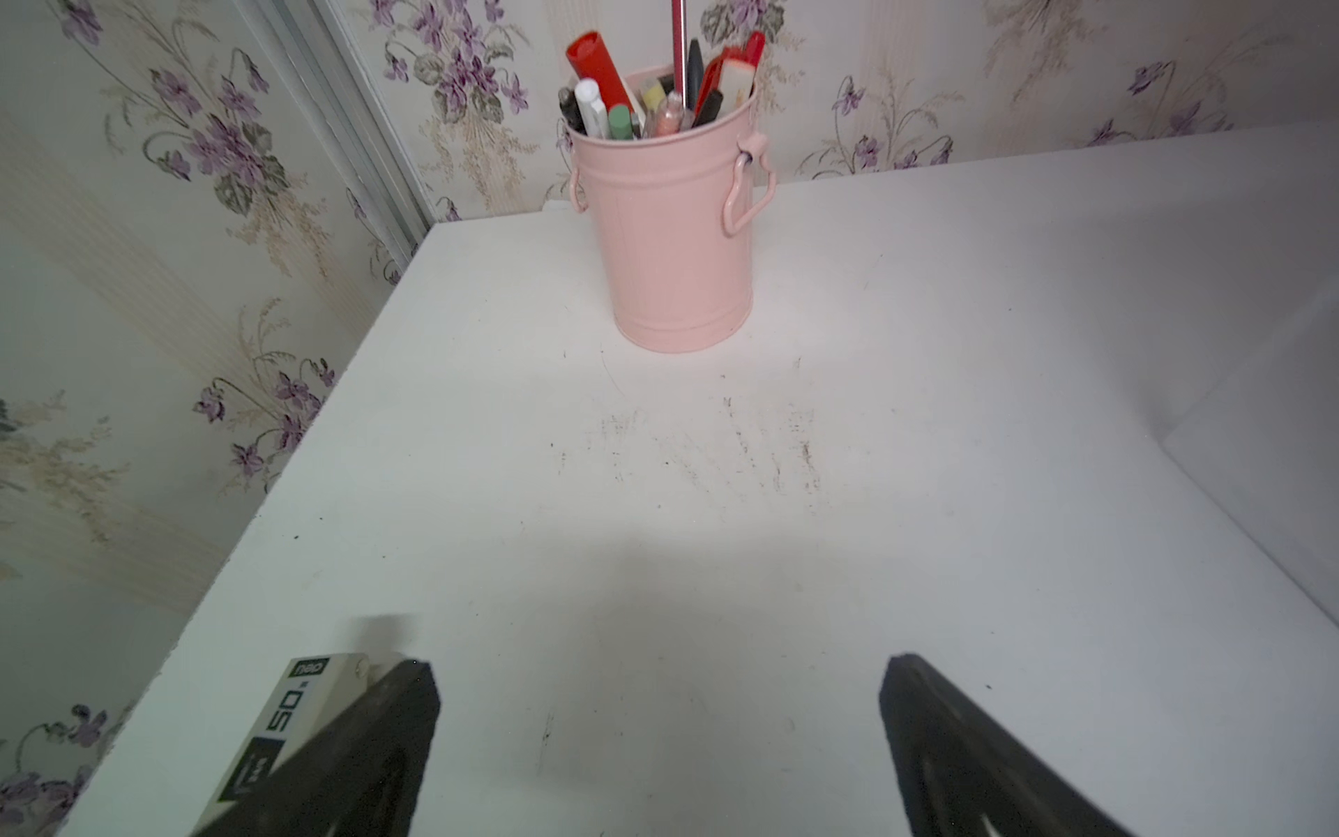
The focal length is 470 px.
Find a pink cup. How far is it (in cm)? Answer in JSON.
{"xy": [671, 187], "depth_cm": 21.4}
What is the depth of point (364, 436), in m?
0.284
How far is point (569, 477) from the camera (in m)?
0.243
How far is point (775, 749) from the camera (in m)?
0.161
